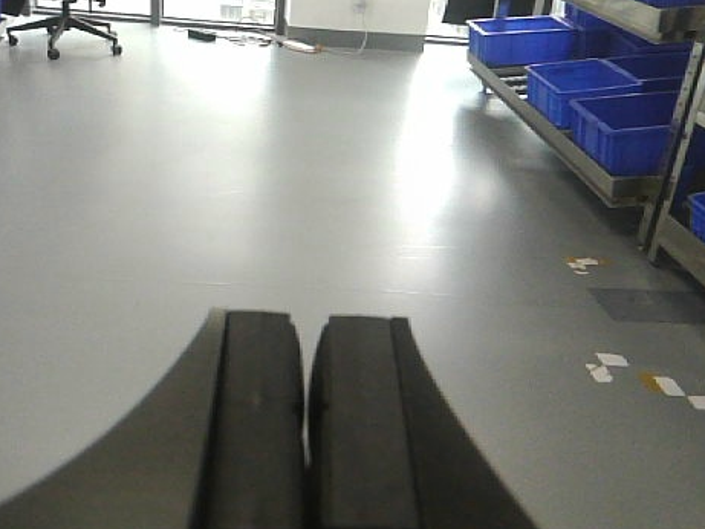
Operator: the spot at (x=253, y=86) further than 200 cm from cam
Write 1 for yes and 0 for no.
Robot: 1
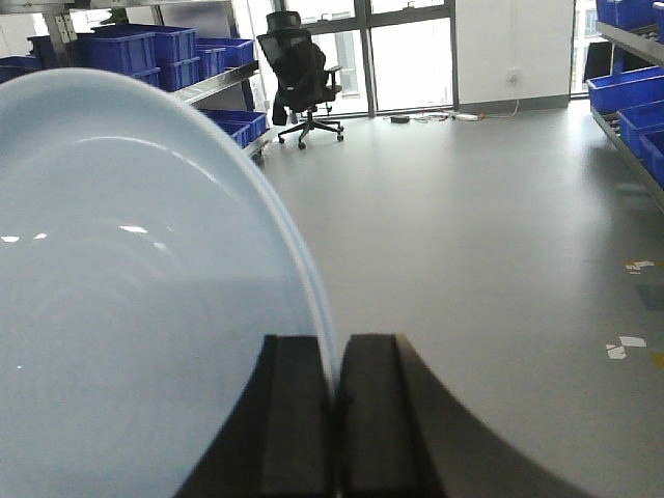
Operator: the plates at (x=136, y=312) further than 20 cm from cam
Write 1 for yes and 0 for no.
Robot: 0
